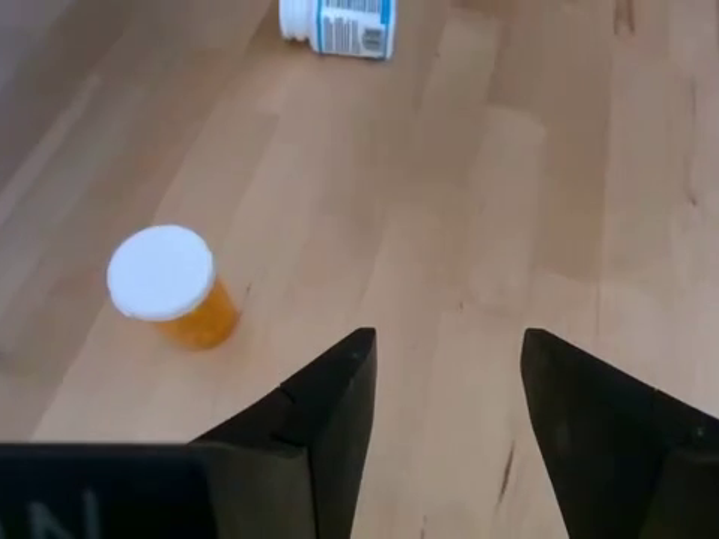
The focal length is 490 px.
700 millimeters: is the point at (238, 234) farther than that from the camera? no
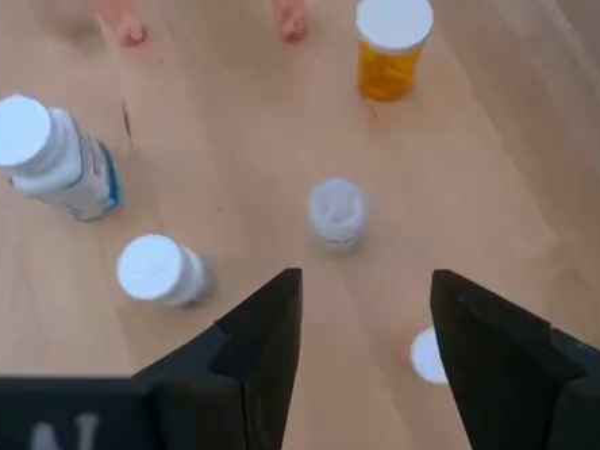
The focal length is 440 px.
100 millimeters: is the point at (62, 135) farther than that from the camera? yes
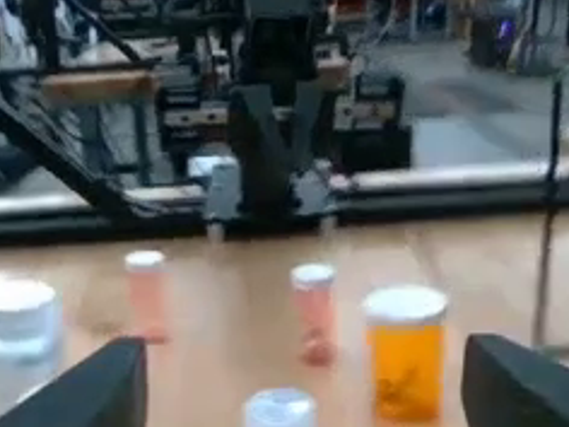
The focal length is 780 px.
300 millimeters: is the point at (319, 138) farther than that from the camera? yes
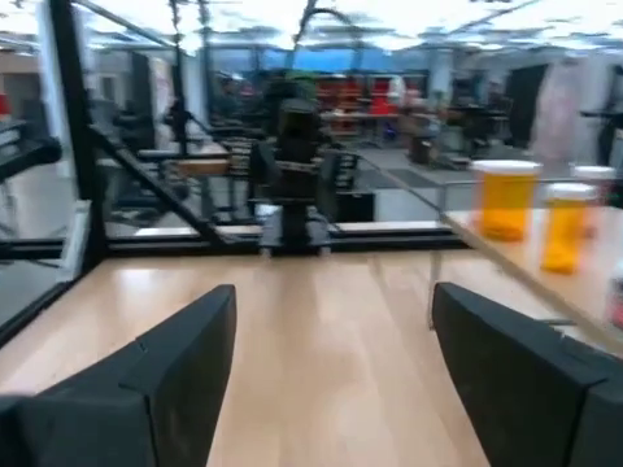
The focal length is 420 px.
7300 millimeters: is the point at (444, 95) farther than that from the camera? no
